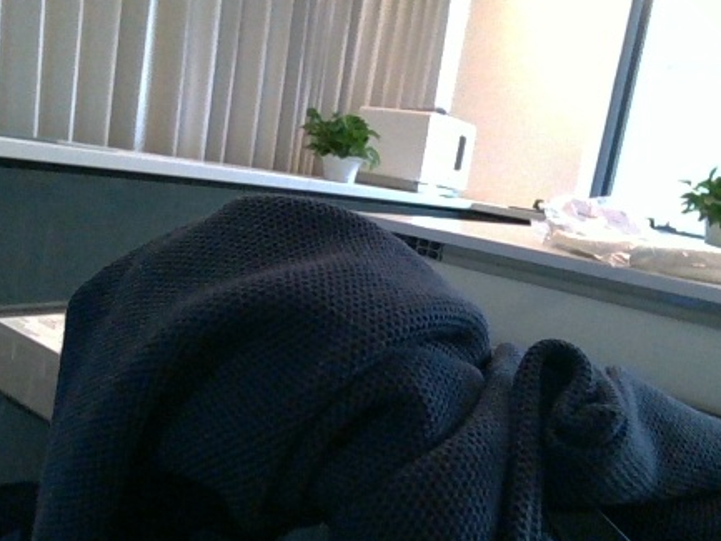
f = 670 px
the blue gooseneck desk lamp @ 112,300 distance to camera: No blue gooseneck desk lamp in view.
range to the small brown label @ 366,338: Not in frame.
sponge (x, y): Not in frame.
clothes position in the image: 310,380
